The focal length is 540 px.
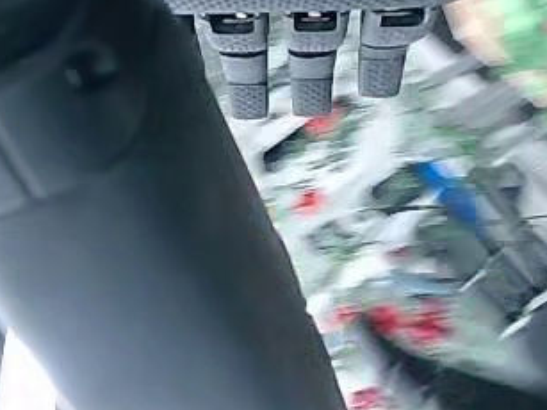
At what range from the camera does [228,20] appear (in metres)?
0.14

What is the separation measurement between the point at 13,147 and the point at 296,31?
129 mm

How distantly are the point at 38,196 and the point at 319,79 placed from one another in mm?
142

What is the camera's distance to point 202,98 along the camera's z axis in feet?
0.20

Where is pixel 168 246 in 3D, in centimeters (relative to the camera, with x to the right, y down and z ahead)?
(-1.2, 0.5, 6.1)

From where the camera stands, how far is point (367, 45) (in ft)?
0.54

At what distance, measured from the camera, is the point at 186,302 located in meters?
0.07

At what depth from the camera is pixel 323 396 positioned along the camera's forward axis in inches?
3.62

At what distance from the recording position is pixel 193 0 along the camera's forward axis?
9.1 cm

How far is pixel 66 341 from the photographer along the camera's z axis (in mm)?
65

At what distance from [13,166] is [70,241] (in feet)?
0.03

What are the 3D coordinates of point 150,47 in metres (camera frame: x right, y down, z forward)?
(-0.013, -0.017, 0.055)

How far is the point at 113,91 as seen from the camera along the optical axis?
0.170 ft

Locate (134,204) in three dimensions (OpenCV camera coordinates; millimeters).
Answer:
(-15, 0, 57)

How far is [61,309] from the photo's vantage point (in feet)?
0.20
